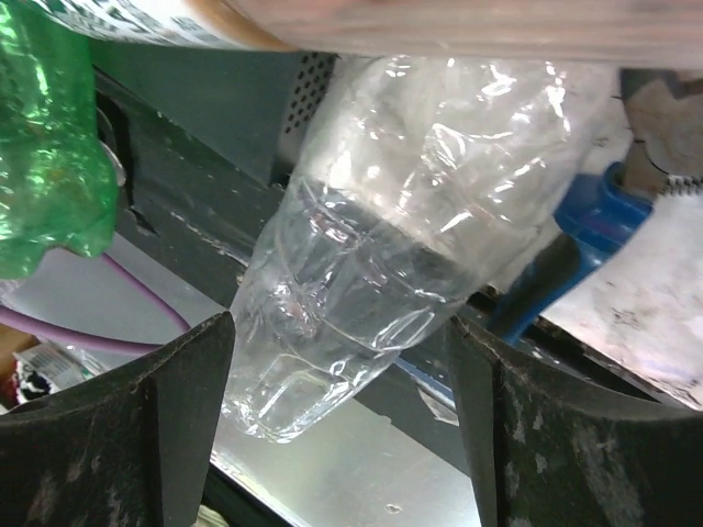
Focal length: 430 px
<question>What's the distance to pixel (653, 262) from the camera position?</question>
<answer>12.3 cm</answer>
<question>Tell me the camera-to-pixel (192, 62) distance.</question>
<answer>13.7 cm</answer>
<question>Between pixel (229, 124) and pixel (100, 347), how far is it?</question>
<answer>13.5 cm</answer>
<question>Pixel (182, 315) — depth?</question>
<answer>32.9 cm</answer>
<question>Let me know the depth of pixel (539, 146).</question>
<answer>11.0 cm</answer>
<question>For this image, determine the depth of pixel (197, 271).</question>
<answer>27.1 cm</answer>
